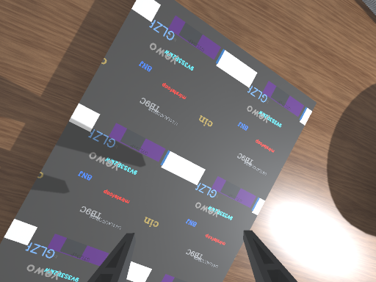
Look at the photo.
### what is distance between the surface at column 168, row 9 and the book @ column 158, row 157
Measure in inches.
3.9 in

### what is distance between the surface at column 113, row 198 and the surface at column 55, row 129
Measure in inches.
2.5 in

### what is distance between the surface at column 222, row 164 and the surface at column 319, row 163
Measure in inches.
4.1 in

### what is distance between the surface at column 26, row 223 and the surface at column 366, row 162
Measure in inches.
11.4 in

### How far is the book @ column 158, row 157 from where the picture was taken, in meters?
0.155 m

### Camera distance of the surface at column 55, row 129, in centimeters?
15.2 cm

